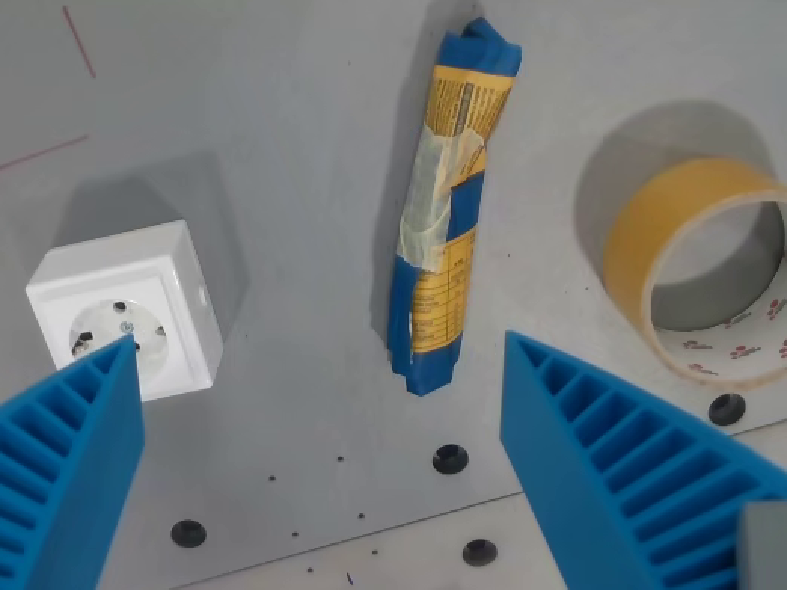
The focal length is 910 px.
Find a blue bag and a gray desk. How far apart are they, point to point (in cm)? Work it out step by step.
Blue bag: at (447, 207), depth: about 36.8 cm
Gray desk: at (284, 162), depth: about 39.2 cm
Difference across the image: about 7.1 cm
Depth difference = 39.2 - 36.8 = 2.4 cm
Straight-line distance = sqrt(difference across the image^2 + depth difference^2) = sqrt(7.1^2 + 2.4^2) = 7.5 cm
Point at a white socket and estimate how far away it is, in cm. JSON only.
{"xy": [130, 313], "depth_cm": 38.1}
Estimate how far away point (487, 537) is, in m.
0.481
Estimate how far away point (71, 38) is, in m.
0.368
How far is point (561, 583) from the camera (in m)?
0.496
